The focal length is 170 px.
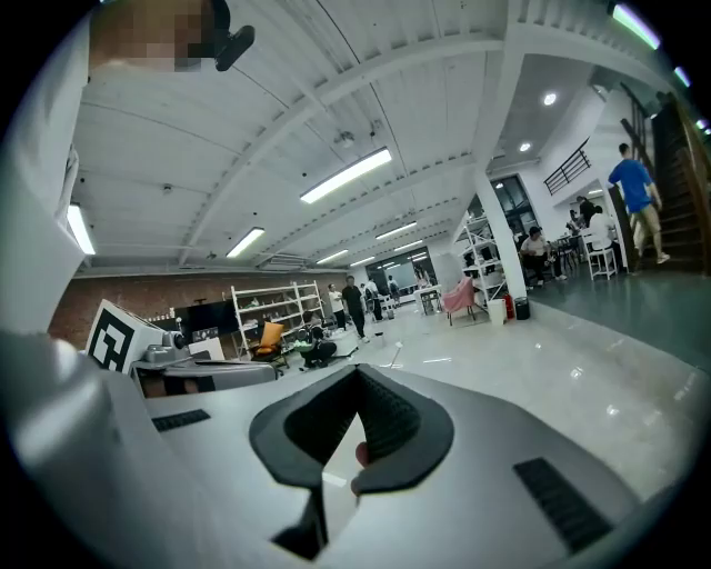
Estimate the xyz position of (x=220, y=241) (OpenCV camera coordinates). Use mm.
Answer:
(-2871, -848, 2849)

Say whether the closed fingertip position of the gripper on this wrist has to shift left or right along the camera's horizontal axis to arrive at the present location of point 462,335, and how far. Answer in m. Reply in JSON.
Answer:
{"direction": "right", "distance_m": 1.743}

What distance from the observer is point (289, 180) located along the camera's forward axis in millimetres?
2032

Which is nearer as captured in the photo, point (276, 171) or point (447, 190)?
point (276, 171)

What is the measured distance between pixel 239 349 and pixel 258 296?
148.4 cm

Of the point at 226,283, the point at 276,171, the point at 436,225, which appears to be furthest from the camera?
the point at 436,225

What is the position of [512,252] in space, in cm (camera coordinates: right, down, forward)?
(261.2, -51.0, 226.2)

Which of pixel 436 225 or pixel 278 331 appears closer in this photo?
pixel 278 331

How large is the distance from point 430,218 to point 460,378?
4385 millimetres

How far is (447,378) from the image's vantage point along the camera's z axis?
5.111 feet

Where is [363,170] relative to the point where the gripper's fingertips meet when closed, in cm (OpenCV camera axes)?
(5.5, -130.1, 156.4)

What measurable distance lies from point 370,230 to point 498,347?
4150mm

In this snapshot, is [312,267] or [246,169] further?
[312,267]

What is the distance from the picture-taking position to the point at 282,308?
479.6 centimetres

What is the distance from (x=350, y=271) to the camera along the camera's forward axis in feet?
18.865

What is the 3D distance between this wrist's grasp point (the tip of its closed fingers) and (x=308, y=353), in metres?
3.154

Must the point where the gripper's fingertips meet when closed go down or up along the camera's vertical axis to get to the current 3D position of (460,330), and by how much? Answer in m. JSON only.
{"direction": "down", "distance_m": 0.819}

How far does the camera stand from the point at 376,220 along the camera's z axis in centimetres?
433.7

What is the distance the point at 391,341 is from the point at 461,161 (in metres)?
3.591

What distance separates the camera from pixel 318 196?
76.34 inches

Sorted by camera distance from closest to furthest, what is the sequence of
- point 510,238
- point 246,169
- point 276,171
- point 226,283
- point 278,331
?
1. point 246,169
2. point 276,171
3. point 510,238
4. point 278,331
5. point 226,283

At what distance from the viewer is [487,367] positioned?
4.754 feet

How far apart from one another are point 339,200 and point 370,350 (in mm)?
2903

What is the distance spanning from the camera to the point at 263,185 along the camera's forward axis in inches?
76.30

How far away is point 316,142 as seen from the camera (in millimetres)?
1542

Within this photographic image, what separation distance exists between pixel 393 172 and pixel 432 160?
0.687 meters

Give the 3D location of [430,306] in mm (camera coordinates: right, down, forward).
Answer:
(2125, 703, 4794)
